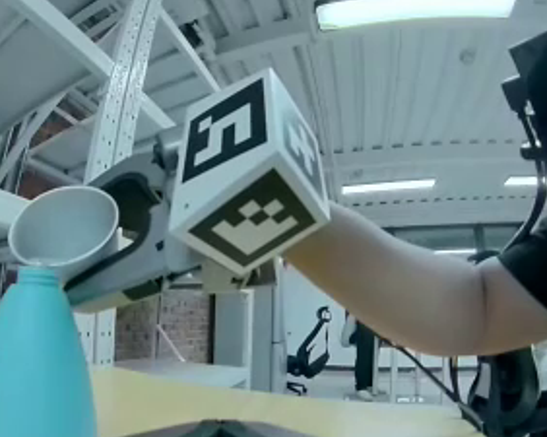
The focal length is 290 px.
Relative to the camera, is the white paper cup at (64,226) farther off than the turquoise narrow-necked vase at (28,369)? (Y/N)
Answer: Y
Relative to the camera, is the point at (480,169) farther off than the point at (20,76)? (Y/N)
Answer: Y
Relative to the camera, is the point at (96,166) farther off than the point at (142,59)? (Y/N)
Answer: N
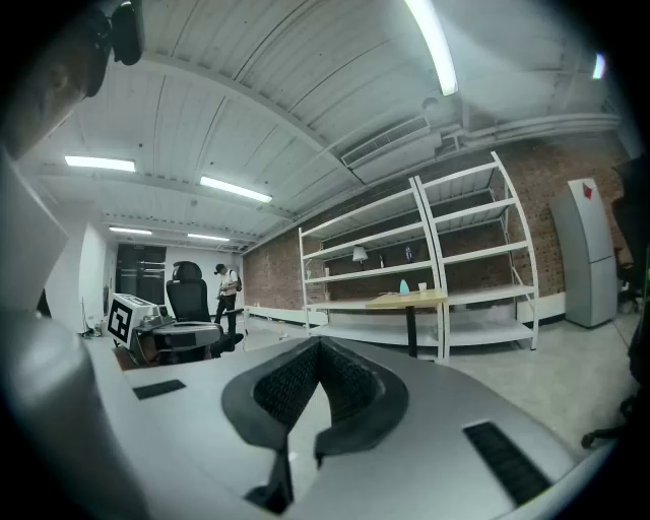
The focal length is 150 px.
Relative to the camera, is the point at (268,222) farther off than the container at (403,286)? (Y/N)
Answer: Y
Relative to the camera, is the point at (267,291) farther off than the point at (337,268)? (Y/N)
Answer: Y
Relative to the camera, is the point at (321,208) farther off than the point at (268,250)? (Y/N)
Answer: N
